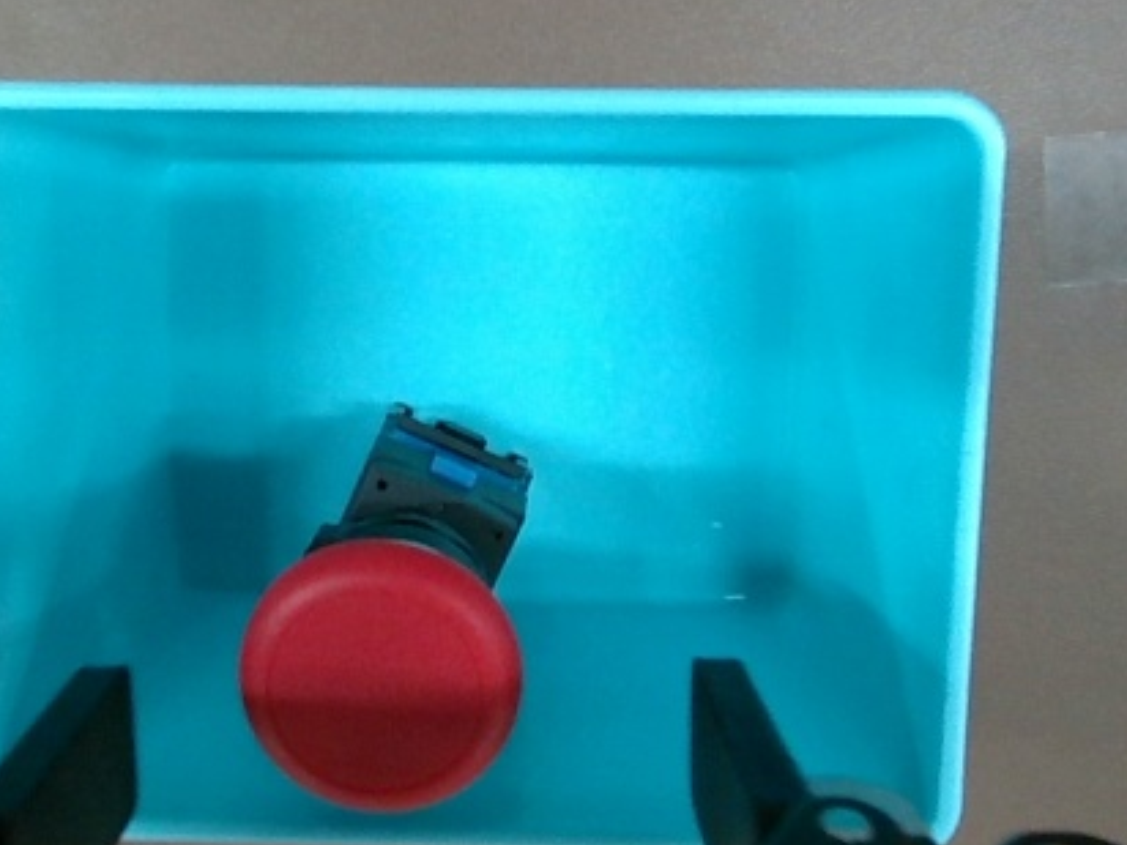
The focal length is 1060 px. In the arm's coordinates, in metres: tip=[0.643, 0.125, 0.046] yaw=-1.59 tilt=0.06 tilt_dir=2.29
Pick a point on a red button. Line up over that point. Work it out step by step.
Red button: at (381, 674)
Spot straight below the gripper: (415, 696)
Gap right in the picture ≈ -0.001 m
Gap up in the picture ≈ 0.016 m
Picture right, in the arm's axes = (cos(yaw), sin(yaw)) = (cos(-1.59), sin(-1.59)) = (-0.019, -1.000)
Picture up, in the arm's axes = (-sin(yaw), cos(yaw)) = (1.000, -0.019)
Move = gap right × picture right + gap up × picture up = -0.001 × (-0.019, -1.000) + 0.016 × (1.000, -0.019) = (0.016, 0.001) m
Target = tip + move = (0.643, 0.125) + (0.016, 0.001) = (0.659, 0.126) m
Length of the move = √(0.016² + 0.001²) = 0.016 m
Lined up to begin with (within 0.02 m)? 0.016 < 0.02, so yes
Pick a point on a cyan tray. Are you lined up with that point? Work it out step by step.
Cyan tray: at (36, 340)
Spot straight below the gripper: (415, 696)
Gap right in the picture ≈ -0.057 m
Gap up in the picture ≈ 0.056 m
Picture right, in the arm's axes = (cos(yaw), sin(yaw)) = (cos(-1.59), sin(-1.59)) = (-0.019, -1.000)
Picture up, in the arm's axes = (-sin(yaw), cos(yaw)) = (1.000, -0.019)
Move = gap right × picture right + gap up × picture up = -0.057 × (-0.019, -1.000) + 0.056 × (1.000, -0.019) = (0.057, 0.056) m
Target = tip + move = (0.643, 0.125) + (0.057, 0.056) = (0.700, 0.181) m
Length of the move = √(0.057² + 0.056²) = 0.080 m
Lined up (within 0.02 m)? 0.080 ≥ 0.02, so no
